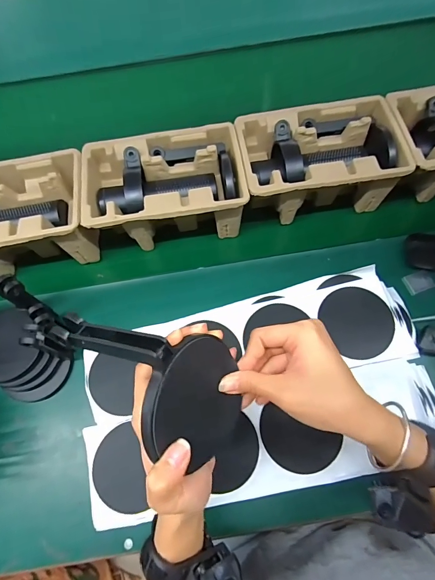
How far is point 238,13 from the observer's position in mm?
1032

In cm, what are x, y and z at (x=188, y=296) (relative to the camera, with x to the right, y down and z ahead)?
(-4.9, 1.1, 57.4)

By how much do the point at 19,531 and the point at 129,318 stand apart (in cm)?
29.9

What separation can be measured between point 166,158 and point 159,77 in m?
0.885

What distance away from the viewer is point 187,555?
28.3 cm

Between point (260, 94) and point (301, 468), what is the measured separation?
1.213 m

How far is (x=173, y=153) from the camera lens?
51.3cm

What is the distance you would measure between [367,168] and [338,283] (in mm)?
157

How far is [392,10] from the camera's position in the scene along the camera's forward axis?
862mm

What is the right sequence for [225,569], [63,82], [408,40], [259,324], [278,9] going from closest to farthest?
[225,569]
[259,324]
[408,40]
[278,9]
[63,82]

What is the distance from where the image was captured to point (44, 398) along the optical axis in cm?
46.5

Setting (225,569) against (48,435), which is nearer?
(225,569)

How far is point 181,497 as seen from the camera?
9.07 inches

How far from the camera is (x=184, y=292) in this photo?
1.875 feet

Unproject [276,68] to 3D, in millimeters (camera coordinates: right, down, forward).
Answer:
(198, -738, 1129)

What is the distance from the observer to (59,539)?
0.405 meters

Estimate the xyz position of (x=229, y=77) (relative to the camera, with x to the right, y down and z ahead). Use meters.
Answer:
(0.043, -0.753, 1.200)

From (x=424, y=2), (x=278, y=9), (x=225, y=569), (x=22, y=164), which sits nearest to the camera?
(x=225, y=569)

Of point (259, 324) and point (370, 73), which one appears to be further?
point (370, 73)

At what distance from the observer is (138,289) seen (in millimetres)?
552

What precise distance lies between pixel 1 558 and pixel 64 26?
121.3 centimetres

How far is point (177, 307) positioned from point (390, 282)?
33.4 centimetres

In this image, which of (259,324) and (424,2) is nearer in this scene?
(259,324)
